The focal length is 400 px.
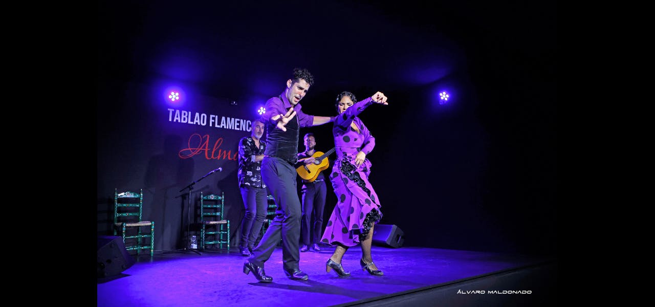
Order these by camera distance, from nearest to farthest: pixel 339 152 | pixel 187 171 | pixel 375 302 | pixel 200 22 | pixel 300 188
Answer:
pixel 375 302 < pixel 339 152 < pixel 200 22 < pixel 187 171 < pixel 300 188

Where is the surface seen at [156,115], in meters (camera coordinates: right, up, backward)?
(-2.72, 0.61, -6.42)

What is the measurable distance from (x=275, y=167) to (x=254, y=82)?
12.7ft

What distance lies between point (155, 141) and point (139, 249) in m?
1.69

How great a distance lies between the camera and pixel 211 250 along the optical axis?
6.05m

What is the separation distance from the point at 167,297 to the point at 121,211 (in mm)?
3794

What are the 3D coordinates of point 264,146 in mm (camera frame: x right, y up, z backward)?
(-947, 104, -6047)

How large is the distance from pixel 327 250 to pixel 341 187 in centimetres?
264

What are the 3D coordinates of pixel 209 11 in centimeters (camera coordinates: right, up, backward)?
(-128, 155, -439)

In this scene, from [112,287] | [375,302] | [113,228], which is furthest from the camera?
[113,228]

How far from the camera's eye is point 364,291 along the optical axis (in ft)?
9.06

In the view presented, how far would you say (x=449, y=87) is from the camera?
264 inches

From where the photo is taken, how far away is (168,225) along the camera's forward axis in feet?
21.1

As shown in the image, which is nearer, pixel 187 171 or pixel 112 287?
pixel 112 287

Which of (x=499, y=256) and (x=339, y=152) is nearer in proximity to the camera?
(x=339, y=152)

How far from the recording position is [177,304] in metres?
2.51

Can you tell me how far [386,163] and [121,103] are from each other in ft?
15.0

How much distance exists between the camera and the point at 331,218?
12.2 feet

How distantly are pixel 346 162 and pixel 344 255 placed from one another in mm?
2103

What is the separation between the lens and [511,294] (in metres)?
3.49

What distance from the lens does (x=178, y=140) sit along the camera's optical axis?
6.64m

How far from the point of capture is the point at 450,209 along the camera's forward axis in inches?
259

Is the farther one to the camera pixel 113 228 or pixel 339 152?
pixel 113 228
